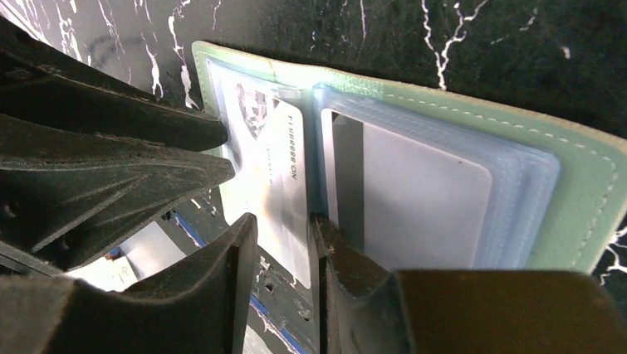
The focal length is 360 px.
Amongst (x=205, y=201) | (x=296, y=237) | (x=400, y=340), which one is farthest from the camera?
(x=205, y=201)

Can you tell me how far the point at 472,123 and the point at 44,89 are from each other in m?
0.139

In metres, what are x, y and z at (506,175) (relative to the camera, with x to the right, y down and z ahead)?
(0.042, 0.000, 0.080)

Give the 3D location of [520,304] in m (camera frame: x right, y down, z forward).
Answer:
(0.019, 0.012, 0.033)

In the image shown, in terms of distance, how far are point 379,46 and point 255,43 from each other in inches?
2.12

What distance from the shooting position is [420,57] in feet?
0.304

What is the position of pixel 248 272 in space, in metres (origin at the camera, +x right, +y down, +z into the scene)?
(-0.024, 0.035, 0.130)

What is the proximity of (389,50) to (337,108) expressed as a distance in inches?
0.85

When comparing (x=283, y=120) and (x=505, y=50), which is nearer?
(x=505, y=50)

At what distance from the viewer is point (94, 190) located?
12.8 centimetres

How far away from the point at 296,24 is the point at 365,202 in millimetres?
61

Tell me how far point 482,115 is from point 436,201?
0.079ft

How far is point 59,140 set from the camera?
0.351ft

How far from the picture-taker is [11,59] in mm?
112

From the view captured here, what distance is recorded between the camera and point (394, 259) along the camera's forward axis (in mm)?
117

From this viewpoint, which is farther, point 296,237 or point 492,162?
point 296,237

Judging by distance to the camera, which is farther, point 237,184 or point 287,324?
point 287,324

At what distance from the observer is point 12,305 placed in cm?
3.1

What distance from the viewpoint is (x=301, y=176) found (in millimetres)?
134

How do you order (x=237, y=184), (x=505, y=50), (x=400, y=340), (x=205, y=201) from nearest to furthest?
(x=400, y=340) → (x=505, y=50) → (x=237, y=184) → (x=205, y=201)

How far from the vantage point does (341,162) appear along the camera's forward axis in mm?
115

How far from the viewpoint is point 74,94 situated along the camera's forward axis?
0.127m

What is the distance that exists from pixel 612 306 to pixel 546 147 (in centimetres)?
5.3
